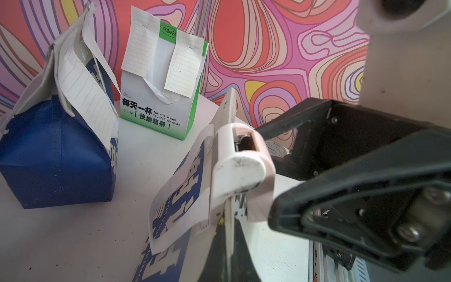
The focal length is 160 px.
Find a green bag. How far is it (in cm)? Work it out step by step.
Position in the image: (159, 102)
Edges: (121, 66), (199, 81)
Size in pixels = sqrt((199 - 121)^2 + (81 - 66)^2) = 79 px
Physical size ≈ 20.0 cm
Depth = focal length * physical size / size in pixels = 160 * 20.0 / 79 = 40.5 cm
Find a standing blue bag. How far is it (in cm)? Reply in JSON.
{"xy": [55, 159], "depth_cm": 21.3}
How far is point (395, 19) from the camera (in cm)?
8.8
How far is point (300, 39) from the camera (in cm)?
57.6
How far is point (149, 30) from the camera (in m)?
0.393
